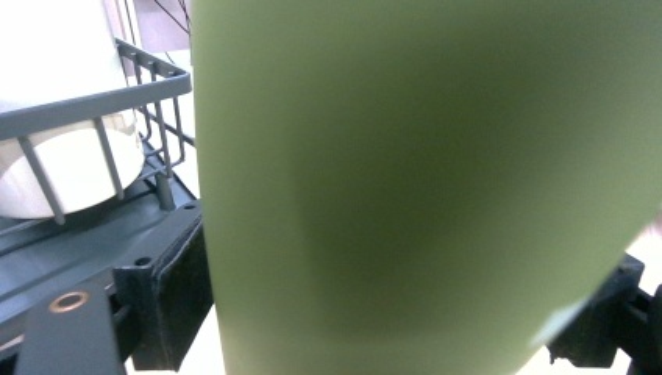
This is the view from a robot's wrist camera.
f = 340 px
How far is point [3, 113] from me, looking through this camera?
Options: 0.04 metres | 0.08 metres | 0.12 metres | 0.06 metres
0.12 metres
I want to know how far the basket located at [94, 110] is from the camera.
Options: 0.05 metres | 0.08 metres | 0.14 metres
0.14 metres
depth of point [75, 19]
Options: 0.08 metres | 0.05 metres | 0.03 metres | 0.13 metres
0.13 metres
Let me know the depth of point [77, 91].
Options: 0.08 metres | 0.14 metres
0.14 metres
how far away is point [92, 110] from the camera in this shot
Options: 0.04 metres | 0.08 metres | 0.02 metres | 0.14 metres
0.14 metres
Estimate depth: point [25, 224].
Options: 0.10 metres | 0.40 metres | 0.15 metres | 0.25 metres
0.15 metres
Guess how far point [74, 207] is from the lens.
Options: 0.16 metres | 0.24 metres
0.16 metres
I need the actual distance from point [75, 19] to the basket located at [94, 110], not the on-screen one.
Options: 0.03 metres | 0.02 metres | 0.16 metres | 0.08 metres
0.03 metres
